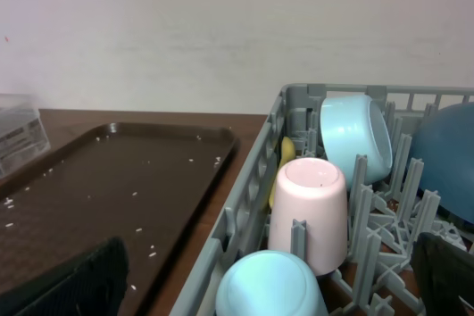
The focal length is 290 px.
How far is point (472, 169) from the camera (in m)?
0.273
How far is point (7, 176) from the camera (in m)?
0.451
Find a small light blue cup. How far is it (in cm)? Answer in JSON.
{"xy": [269, 273], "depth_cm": 16.1}
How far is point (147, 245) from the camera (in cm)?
32.0
